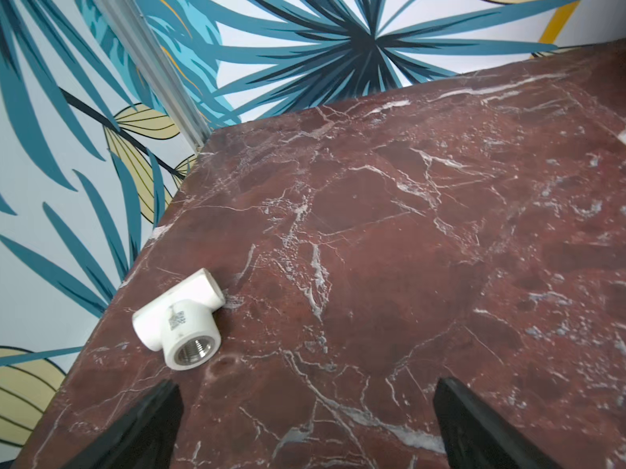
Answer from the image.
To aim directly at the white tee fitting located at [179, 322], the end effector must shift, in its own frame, down.
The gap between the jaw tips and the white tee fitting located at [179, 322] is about 13.1 centimeters.
